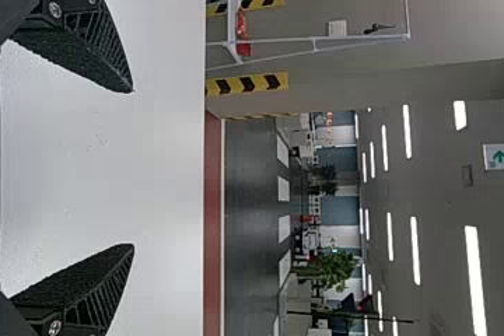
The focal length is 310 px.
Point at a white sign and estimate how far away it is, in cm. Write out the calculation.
Pixel: (499, 151)
Endpoints: (498, 145), (500, 170)
Size in the image = √((500 − 498)² + (170 − 145)²) = 25 px
True size ≈ 22.1 cm
Distance = focal length × true size / size in the image = 310 × 22.1 / 25 = 274.0 cm
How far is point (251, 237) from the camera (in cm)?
422.7
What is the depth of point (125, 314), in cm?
36.9
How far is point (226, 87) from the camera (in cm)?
234.5
